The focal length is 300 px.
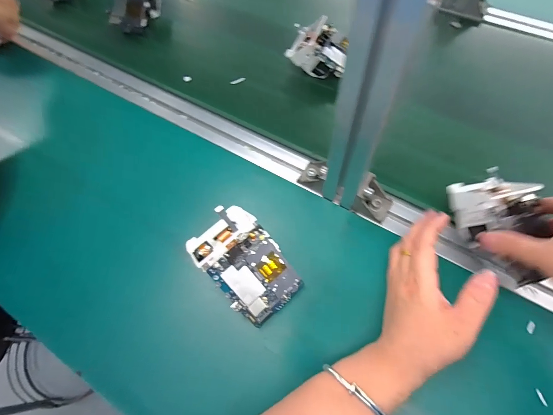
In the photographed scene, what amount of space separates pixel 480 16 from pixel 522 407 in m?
0.582

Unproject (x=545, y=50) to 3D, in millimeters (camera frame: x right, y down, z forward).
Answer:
(450, -264, 479)

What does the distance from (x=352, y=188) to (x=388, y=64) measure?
152mm

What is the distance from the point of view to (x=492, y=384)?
283mm

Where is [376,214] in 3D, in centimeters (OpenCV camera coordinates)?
(12.1, 0.8, 35.4)

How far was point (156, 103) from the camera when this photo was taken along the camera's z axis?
46.3 centimetres

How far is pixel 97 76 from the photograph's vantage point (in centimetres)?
49.2

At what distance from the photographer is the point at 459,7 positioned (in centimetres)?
49.3

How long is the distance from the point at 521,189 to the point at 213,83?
0.436 meters

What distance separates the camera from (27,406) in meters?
0.856

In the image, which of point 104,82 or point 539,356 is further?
point 104,82

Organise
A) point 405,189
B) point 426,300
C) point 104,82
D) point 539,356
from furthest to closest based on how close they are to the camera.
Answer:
point 104,82 → point 405,189 → point 539,356 → point 426,300

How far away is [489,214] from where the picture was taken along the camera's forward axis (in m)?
0.287

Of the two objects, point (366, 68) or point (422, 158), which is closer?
point (366, 68)

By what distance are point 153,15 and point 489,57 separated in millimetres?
612

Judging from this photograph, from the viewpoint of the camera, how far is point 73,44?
1.731ft

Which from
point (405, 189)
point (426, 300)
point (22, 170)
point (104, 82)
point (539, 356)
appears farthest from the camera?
point (104, 82)

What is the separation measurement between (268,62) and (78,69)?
314 millimetres

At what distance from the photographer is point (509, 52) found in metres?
0.504

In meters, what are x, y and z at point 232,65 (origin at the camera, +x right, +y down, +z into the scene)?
(-0.072, -0.238, 0.490)

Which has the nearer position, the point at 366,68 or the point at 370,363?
the point at 366,68

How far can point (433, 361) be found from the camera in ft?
0.782

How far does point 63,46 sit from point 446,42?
0.689m
